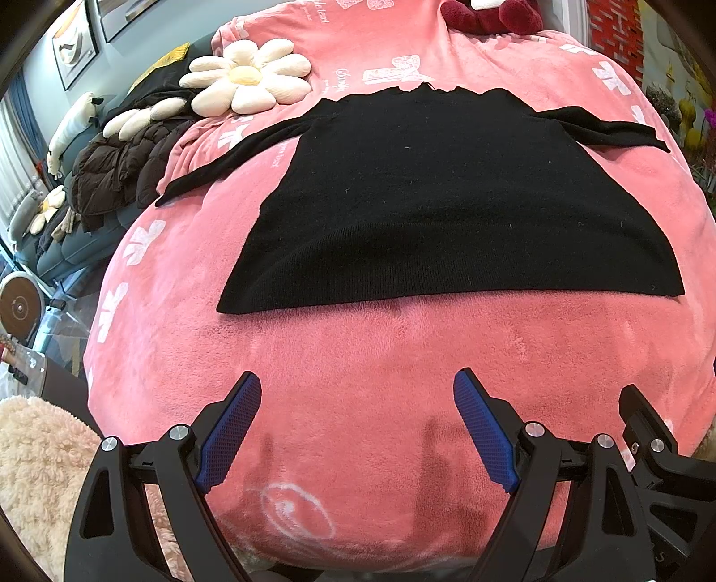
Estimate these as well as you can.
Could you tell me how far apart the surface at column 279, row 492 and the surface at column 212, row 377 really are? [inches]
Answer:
It comes to 3.9 inches.
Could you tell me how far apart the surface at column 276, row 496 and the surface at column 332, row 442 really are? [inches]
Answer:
It comes to 1.9 inches.
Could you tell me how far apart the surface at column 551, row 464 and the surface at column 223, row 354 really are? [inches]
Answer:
It comes to 8.1 inches.
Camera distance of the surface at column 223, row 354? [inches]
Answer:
Depth: 7.4 inches.
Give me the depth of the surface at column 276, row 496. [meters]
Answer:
Close to 0.117 meters.
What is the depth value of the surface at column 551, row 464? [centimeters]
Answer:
Around 5.2 centimeters.
